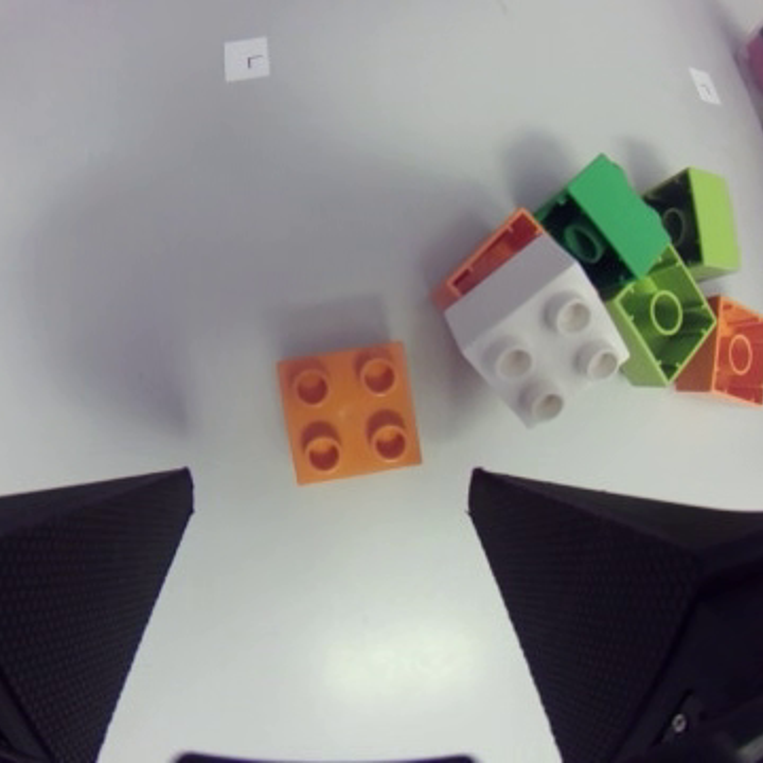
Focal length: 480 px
distance from camera to the orange brick (centimeters): 11.6
width of the orange brick (centimeters): 3.2
